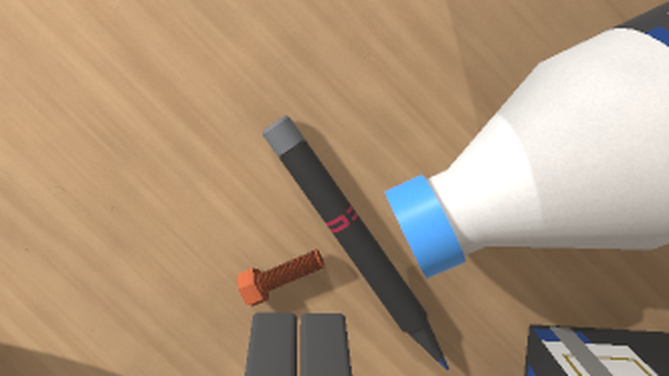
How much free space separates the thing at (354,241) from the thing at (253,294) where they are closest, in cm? 0.9 cm
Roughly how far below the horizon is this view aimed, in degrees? 76°
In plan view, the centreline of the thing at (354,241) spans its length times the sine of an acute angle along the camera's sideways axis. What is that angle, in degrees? 35°
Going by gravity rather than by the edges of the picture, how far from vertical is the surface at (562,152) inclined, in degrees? 54°
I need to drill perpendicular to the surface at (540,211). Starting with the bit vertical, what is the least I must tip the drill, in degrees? 25°
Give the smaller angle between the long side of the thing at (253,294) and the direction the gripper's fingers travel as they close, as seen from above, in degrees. 26°
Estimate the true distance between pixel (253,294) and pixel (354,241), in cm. 4.3 cm
